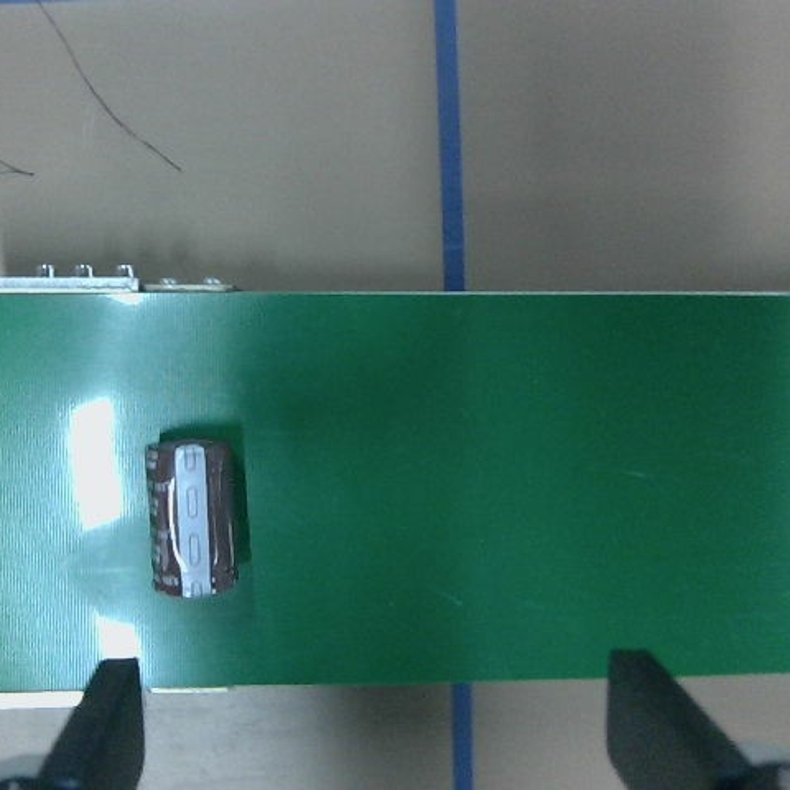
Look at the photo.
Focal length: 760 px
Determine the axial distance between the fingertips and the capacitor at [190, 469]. 0.121 m
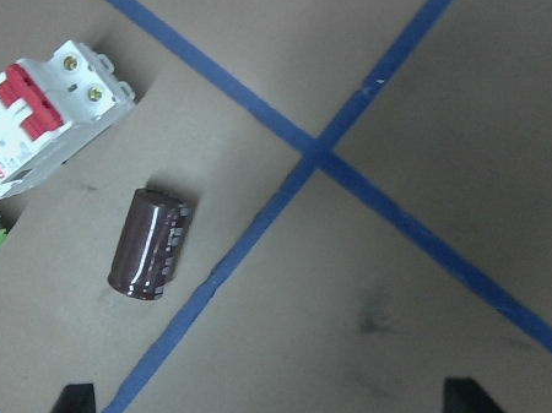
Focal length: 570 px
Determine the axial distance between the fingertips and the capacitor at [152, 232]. 0.121 m
